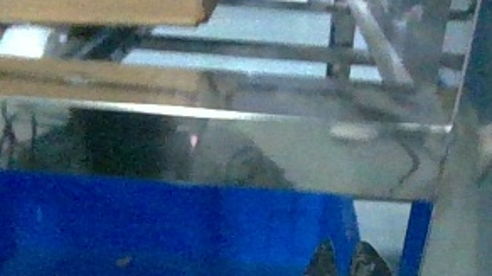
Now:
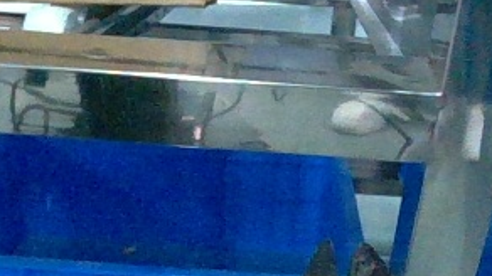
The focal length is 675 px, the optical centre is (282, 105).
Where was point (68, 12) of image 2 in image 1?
[49, 32]
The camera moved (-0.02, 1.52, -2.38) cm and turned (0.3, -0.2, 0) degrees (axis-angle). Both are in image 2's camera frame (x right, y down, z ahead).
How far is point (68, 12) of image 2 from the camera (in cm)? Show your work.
Same point in image 1: (49, 32)
Lens distortion: small
Without the rotation = (49, 32) rotated by (-0.3, 0.2, 0) degrees = (52, 36)
Disparity in y = 36 - 12 = 24 px
Pixels from centre = 36 - 105 = -69 px
Depth = (focal length × move down - pixels from centre × move ahead) / disparity = (675 × 1.52 - (-69) × (-2.38)) / 24 = (1026 - 164.22) / 24 = 861.78 / 24 = 35.9 cm
